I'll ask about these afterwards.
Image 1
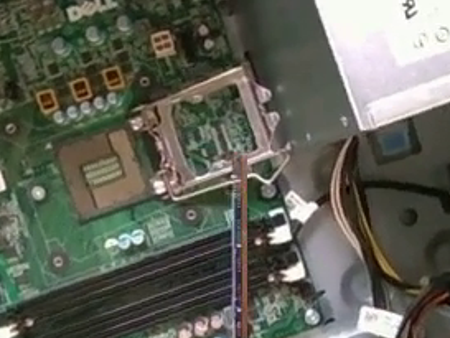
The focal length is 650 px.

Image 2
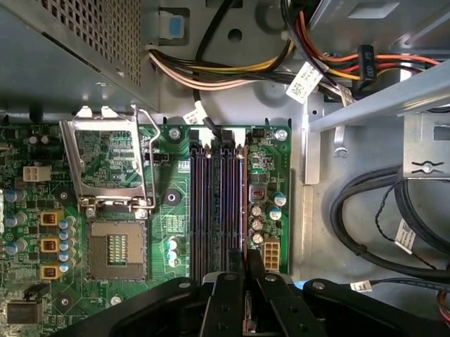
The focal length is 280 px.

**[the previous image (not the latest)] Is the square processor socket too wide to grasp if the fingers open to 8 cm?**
No.

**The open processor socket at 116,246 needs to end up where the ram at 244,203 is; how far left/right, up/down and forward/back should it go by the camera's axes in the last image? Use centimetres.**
Right: 9 cm, up: 3 cm, back: 1 cm.

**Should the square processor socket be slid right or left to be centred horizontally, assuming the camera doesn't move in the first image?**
Right.

